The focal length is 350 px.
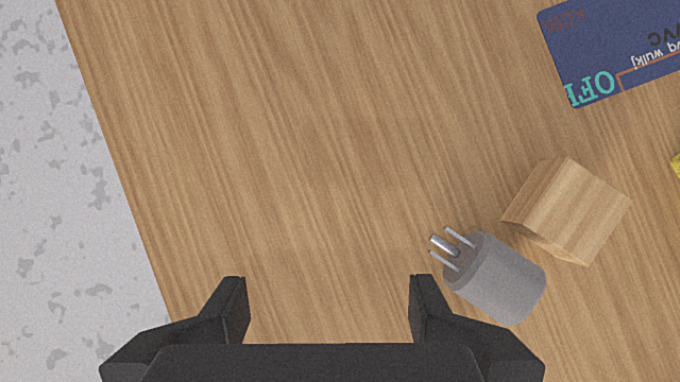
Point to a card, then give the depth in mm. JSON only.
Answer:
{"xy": [611, 45], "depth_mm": 179}

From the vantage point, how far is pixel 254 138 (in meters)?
0.184

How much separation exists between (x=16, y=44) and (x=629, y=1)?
321mm

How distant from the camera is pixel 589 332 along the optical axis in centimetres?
17.9

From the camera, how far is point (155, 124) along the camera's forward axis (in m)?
0.185

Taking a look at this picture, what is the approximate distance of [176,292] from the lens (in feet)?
0.604

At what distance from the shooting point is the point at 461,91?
0.181m

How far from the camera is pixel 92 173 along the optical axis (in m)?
0.186

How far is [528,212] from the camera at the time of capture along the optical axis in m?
0.157

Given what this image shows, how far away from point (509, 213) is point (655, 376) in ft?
0.368

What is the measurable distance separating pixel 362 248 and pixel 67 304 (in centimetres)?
15.9

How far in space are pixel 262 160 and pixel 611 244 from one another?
18.4 cm

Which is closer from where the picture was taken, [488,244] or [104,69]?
[488,244]

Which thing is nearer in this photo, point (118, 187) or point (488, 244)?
point (488, 244)

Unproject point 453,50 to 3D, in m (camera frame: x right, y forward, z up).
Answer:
(0.059, 0.182, 0.073)

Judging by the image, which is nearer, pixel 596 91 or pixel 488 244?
pixel 488 244

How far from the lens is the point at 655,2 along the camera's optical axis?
179 mm

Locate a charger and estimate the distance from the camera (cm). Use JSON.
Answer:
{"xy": [491, 276], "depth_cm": 14.7}

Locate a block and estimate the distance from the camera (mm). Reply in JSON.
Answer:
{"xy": [566, 210], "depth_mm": 155}

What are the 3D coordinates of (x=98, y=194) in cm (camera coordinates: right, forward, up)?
(-12.8, 18.6, -0.2)
